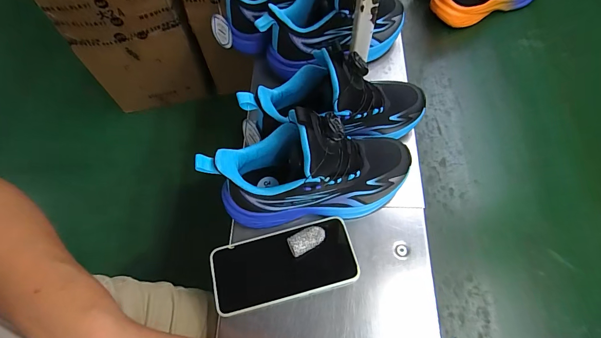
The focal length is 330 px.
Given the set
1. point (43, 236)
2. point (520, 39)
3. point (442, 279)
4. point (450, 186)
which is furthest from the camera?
point (520, 39)

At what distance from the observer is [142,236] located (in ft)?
3.427

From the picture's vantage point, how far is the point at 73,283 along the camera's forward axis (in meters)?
0.227

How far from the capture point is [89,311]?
0.703 feet

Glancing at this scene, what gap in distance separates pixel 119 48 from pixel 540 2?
112.7cm

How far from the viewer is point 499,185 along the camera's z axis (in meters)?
0.441

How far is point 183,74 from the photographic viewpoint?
1.236 meters

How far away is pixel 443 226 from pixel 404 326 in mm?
136

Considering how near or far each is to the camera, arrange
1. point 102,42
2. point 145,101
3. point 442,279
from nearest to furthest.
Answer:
point 442,279 → point 102,42 → point 145,101

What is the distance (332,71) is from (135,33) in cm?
96.0

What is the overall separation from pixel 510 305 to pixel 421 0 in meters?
0.514

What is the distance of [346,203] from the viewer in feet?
1.247

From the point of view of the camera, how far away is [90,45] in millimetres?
1050

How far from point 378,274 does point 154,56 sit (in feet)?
3.535

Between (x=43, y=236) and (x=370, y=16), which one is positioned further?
(x=370, y=16)

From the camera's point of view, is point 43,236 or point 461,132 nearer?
point 43,236

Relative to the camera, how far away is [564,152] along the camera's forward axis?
469mm

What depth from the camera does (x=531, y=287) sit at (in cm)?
38.6

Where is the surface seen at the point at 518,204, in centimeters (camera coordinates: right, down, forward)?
(28.4, 4.7, 43.0)

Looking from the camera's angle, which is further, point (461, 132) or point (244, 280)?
point (461, 132)

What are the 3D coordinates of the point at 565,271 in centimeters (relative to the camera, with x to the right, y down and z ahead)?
(31.7, 12.2, 39.4)

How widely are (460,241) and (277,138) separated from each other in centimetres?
26.2

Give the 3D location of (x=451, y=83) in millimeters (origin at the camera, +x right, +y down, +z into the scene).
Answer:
(237, -133, 518)
